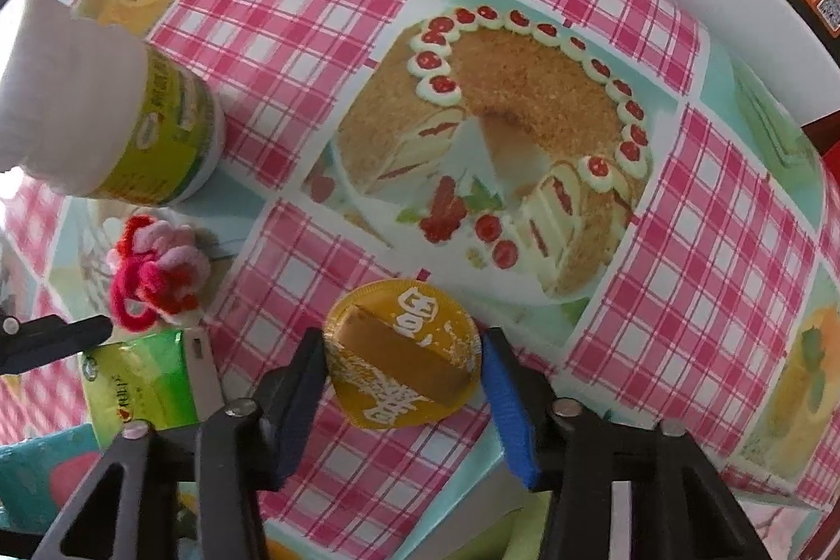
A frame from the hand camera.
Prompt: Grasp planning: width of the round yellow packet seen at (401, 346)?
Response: Around 1.9 inches, I'd say.

